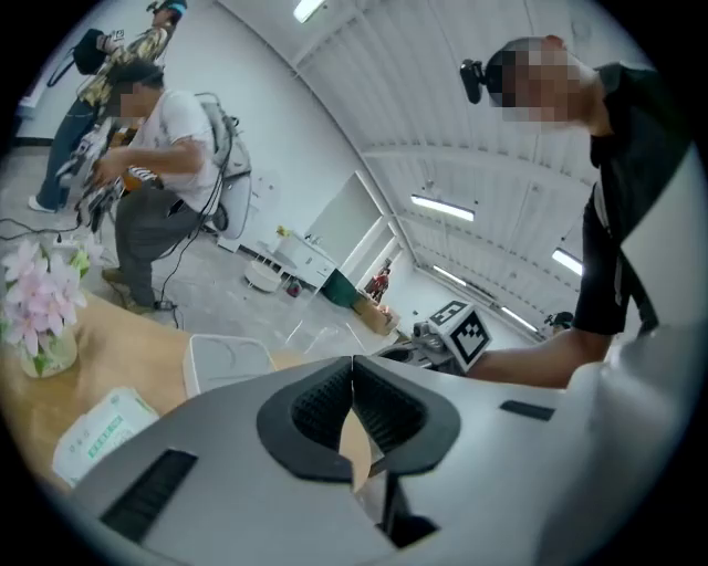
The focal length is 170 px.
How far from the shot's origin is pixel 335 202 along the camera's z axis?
3347mm

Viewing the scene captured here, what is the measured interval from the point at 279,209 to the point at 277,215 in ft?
0.34

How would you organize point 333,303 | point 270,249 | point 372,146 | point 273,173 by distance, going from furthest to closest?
point 333,303
point 372,146
point 273,173
point 270,249

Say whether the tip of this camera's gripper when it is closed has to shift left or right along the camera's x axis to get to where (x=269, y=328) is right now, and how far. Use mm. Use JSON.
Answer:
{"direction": "left", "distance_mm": 764}

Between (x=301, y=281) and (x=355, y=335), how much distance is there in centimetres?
148.4

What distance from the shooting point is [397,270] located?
612.8 cm

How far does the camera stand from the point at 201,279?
47.38 inches

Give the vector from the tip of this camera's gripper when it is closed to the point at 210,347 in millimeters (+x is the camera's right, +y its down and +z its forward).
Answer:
(-321, 105, 173)

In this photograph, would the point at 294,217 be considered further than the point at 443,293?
No

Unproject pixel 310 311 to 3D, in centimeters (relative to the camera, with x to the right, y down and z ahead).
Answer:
(-64.5, 53.2, 243.8)

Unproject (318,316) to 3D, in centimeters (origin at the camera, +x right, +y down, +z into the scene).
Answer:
(-53.4, 62.4, 247.1)

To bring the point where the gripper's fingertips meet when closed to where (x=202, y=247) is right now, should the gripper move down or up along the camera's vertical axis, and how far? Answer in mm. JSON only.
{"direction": "up", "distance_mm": 411}

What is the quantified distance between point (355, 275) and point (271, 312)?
3.50 meters

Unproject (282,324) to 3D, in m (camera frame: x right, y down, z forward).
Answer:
(-0.720, 0.498, 1.593)

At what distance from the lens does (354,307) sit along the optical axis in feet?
15.05

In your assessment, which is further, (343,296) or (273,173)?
(343,296)

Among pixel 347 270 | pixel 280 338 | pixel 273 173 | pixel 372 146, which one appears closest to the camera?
pixel 280 338

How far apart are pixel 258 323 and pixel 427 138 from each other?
3067 millimetres

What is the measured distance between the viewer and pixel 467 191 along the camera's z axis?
2191 millimetres

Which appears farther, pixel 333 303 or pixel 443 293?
pixel 443 293

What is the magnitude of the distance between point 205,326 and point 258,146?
256.3 cm

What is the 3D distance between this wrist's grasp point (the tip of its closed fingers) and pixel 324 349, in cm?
183.1

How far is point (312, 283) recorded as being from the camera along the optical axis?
10.679 ft

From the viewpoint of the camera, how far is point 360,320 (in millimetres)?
4126

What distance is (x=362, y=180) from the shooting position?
342.9cm

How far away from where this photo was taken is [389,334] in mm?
4882

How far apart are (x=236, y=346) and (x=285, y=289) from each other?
2.30m
